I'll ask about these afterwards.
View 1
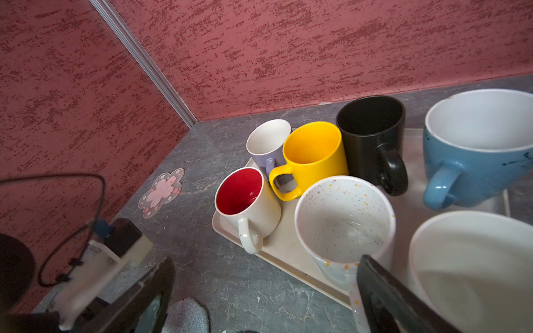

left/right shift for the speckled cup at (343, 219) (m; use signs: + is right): 0.112
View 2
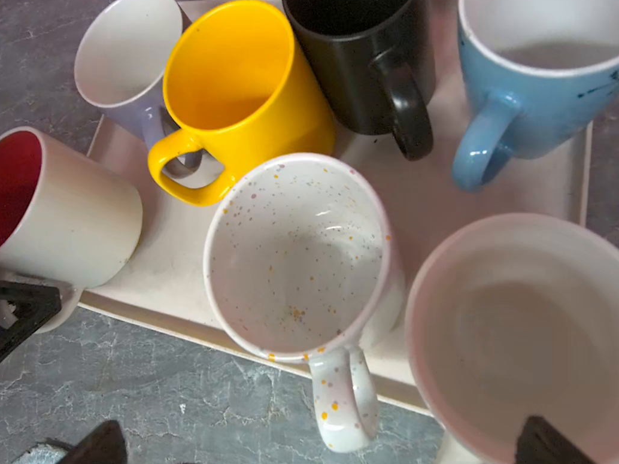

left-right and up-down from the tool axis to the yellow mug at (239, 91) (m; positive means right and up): (-0.048, 0.034)
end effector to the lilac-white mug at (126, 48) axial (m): 0.265
